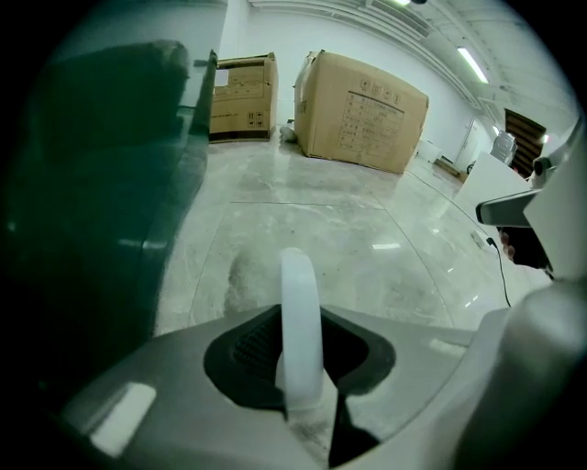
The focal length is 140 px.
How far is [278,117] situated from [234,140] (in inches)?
66.82

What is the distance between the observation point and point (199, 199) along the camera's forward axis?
27.6cm

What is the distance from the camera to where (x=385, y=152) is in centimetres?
51.9

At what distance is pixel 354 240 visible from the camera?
0.236m

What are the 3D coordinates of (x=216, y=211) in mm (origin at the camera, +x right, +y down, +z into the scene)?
(-156, -47, 253)

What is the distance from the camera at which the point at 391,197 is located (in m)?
0.381

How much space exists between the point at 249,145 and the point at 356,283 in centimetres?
80.8

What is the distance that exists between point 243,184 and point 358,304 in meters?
0.353

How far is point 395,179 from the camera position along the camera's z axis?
0.533 metres

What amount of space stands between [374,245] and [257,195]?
264 mm

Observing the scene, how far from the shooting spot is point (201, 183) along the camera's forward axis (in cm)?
32.2

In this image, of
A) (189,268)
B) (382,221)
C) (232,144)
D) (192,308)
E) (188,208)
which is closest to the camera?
(192,308)

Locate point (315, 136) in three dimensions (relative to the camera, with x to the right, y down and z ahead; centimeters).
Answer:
(8.1, -40.0, 48.6)

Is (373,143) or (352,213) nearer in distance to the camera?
(352,213)

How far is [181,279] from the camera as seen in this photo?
0.152 m

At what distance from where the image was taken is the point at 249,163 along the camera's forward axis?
1.460 feet

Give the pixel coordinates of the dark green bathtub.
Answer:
(110, 184)

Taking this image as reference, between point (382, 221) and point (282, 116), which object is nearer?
point (382, 221)
